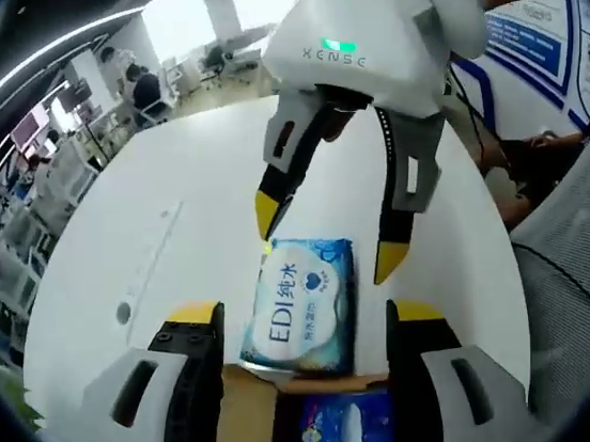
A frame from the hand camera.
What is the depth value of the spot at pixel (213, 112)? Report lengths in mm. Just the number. 665
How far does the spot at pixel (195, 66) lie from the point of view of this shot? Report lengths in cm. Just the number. 350.5
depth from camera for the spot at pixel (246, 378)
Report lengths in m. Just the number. 0.132
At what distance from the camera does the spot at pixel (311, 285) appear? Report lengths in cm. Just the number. 19.6
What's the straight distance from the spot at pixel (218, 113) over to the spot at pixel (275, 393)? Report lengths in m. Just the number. 0.736
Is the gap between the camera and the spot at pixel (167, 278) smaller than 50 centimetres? yes
